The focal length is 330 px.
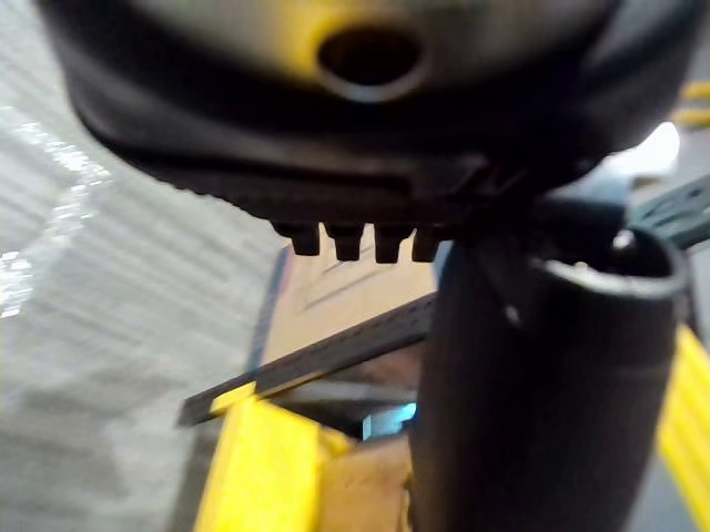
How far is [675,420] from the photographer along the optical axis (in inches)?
7.52

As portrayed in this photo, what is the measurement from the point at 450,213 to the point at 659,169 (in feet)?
0.128

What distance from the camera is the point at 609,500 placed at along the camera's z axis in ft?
0.179

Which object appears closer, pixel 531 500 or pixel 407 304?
pixel 531 500

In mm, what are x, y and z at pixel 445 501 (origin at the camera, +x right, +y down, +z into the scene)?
(17, 49, 76)

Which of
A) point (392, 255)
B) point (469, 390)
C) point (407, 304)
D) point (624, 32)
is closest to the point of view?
point (624, 32)

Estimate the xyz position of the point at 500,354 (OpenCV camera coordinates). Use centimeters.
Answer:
(2.2, 1.2, 5.5)

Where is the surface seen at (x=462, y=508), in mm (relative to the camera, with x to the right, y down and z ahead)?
(20, 48, 71)

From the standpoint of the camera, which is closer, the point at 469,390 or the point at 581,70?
the point at 581,70

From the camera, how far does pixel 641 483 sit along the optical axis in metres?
0.065

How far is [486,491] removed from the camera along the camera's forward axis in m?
0.064

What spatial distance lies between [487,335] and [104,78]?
6.9 cm

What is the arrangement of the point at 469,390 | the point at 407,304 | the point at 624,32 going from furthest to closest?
the point at 407,304, the point at 469,390, the point at 624,32

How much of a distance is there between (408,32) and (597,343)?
4.6 centimetres

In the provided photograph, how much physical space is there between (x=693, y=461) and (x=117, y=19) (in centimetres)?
28.2

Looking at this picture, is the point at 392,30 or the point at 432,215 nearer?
the point at 392,30

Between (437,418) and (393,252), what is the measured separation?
5.7cm

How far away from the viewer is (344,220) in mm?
71

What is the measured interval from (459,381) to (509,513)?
0.078ft

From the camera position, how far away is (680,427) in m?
0.189

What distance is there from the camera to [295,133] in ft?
0.167

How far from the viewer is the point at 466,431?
6.7 centimetres

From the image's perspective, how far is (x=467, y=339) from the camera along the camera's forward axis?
66 millimetres
